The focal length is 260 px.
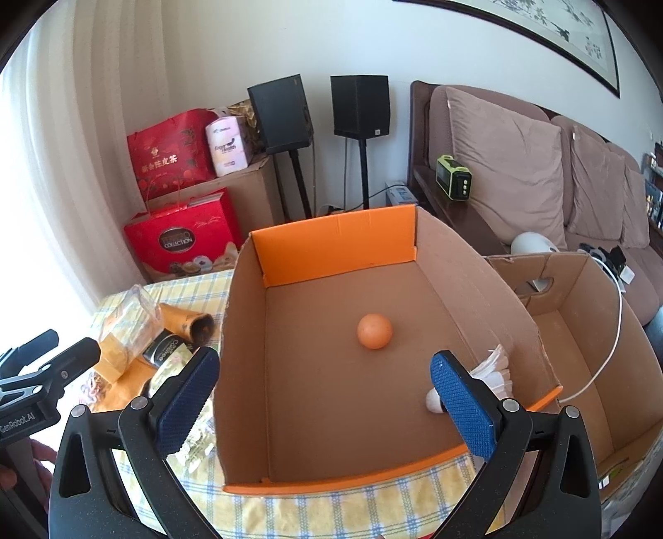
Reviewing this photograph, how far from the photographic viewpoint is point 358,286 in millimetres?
354

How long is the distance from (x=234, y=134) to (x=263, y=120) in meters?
0.092

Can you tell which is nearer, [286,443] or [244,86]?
[286,443]

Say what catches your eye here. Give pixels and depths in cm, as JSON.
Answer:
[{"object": "orange ball", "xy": [374, 331], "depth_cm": 25.8}, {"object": "orange cardboard box", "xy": [332, 245], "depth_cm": 34.9}, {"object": "white shuttlecock", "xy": [493, 375], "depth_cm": 15.2}]

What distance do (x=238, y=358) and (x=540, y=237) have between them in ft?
2.666

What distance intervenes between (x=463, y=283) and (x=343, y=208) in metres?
0.830

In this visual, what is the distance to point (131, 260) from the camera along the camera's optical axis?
510 mm

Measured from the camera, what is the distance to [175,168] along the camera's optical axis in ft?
1.806

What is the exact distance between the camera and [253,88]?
52.8 centimetres

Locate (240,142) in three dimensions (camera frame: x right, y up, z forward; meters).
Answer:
(-0.230, 0.362, 0.596)

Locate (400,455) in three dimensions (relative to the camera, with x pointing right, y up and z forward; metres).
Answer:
(0.067, -0.160, 0.178)

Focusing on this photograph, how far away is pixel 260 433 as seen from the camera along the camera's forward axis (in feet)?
0.640

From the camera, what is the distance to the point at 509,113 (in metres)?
0.580

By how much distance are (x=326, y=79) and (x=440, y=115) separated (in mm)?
427

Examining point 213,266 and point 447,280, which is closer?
point 447,280

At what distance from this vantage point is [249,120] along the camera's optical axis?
0.677 metres

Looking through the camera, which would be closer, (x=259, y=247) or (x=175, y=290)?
(x=259, y=247)

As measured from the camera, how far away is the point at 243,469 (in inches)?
5.36
